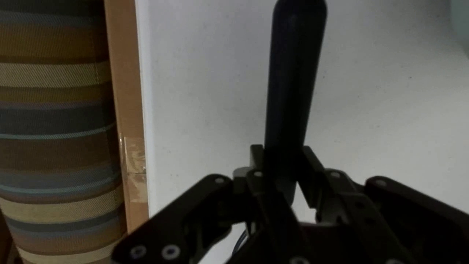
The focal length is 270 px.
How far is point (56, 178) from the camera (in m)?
0.262
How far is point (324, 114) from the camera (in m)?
0.198
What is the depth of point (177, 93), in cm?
17.9
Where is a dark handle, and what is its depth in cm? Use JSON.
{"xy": [298, 24], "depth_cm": 11.1}
